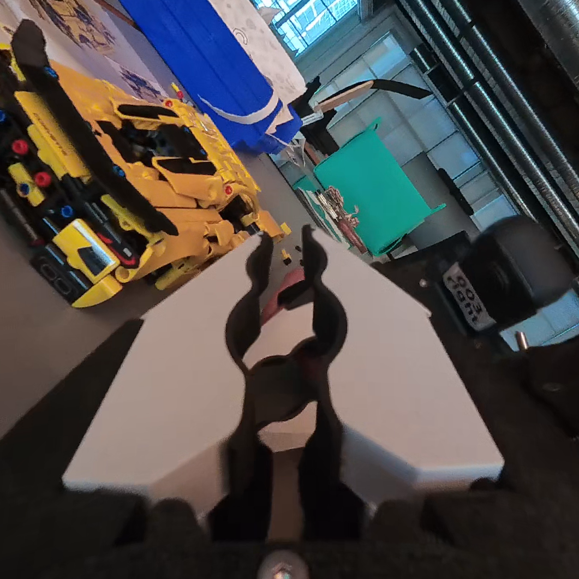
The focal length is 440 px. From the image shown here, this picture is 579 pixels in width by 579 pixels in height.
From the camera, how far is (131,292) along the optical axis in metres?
0.231

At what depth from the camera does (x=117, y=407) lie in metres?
0.076

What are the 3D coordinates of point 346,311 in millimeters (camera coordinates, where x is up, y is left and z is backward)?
(-4, -13, -98)

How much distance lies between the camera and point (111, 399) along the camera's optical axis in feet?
0.252

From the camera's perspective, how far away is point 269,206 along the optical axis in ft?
2.111

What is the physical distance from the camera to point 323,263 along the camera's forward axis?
0.378 feet

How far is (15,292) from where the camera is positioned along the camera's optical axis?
6.66 inches

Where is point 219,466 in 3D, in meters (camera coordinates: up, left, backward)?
(-0.027, 0.011, -0.070)

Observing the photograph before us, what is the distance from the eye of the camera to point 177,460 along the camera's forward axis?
0.221ft

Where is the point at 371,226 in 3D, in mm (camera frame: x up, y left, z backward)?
(233, -300, -1578)

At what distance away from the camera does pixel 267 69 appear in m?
0.726

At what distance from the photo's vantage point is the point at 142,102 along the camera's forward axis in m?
0.252
